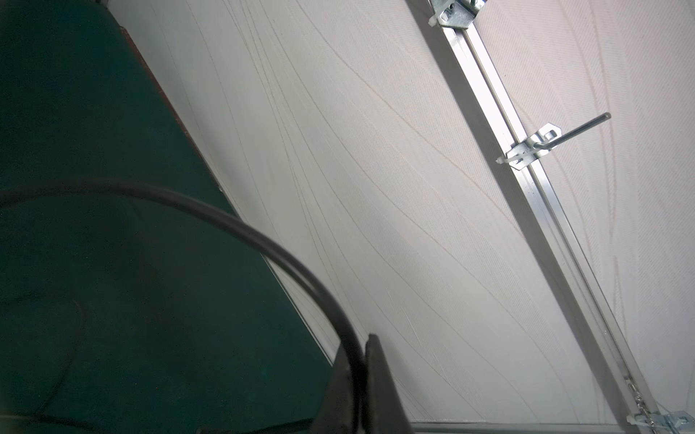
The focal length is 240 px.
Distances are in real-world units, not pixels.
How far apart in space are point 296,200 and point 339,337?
1.604ft

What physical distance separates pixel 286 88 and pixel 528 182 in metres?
0.427

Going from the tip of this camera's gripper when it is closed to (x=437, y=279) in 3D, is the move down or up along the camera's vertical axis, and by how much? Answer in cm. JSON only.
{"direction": "down", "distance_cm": 7.3}

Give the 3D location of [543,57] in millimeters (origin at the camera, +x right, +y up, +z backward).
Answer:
(226, 174, -295)

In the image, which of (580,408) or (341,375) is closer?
(341,375)

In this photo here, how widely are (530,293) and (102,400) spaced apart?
663mm

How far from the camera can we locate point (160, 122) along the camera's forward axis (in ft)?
1.799

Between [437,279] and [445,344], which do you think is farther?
[445,344]

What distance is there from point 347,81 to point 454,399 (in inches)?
25.77

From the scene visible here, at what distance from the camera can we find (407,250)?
0.481 meters

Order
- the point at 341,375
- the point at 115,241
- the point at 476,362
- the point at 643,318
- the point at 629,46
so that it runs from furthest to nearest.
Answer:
the point at 476,362 → the point at 115,241 → the point at 643,318 → the point at 629,46 → the point at 341,375

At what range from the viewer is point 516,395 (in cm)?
48.0

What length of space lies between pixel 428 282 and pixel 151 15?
0.820 meters

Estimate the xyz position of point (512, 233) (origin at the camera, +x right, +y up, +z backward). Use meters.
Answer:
(0.251, -0.034, -0.393)

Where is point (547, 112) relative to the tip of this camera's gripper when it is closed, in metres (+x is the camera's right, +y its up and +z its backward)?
(0.244, 0.168, -0.216)

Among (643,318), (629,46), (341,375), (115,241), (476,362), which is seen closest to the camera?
(341,375)

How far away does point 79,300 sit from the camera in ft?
1.183

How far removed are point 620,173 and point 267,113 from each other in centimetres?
57.7

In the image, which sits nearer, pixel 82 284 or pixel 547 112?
pixel 547 112

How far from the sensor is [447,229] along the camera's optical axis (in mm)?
435

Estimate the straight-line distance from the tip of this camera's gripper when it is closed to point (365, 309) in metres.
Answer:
0.505

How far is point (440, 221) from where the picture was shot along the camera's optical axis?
43.6cm

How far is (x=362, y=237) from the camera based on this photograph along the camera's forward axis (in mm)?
515

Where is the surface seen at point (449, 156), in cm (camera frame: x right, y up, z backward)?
(15.1, 8.2, -39.4)

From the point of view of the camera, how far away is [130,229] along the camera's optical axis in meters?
0.437

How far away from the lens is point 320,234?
0.557m

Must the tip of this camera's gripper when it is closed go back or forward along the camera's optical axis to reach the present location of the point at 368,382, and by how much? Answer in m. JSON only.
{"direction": "back", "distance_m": 0.024}
